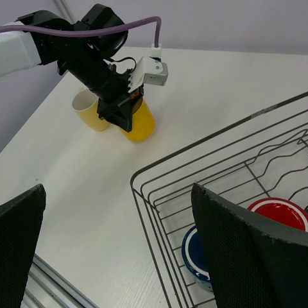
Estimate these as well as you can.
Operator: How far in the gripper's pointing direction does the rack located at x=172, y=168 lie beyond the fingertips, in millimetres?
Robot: 253
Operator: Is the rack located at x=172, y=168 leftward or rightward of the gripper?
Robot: right
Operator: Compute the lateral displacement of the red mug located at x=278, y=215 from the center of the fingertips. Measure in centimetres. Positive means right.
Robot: 21.2
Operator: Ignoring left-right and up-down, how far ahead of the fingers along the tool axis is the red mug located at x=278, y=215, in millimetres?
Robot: 70
